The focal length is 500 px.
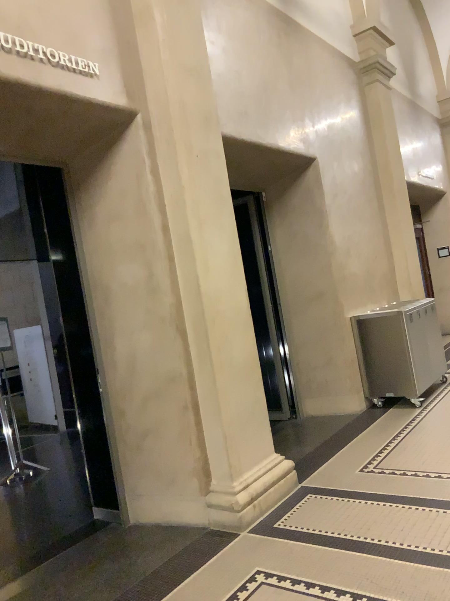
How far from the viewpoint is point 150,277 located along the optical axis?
3.31 meters

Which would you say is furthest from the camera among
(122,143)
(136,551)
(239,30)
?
(239,30)

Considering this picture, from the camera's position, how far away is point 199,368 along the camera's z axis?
3.25 m

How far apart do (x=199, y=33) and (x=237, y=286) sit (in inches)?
72.1

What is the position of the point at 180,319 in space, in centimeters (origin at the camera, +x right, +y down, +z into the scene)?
(-29, 17, 328)

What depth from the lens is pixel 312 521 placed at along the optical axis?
2.99 m

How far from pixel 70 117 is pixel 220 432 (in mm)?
2169

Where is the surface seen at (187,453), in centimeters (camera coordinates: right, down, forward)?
(-24, 105, 330)

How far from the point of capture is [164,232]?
3.28 meters

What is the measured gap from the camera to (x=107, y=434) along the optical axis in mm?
3512

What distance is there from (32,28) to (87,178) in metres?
0.99

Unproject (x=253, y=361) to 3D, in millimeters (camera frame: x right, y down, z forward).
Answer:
(208, 480, 3551)

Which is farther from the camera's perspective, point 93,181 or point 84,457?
point 84,457

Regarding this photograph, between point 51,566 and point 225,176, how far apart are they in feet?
9.03

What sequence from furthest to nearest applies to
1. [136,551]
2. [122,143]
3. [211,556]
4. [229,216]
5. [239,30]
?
[239,30] > [229,216] > [122,143] > [136,551] > [211,556]

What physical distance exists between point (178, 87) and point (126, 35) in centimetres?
44

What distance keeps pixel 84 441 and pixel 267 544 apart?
1.58 meters

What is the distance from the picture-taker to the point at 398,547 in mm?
2574

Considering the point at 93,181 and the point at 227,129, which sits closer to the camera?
the point at 93,181

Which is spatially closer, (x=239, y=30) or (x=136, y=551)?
(x=136, y=551)

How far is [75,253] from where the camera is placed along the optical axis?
3551 millimetres

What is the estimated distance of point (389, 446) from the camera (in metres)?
4.00

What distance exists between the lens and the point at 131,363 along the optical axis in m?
3.41
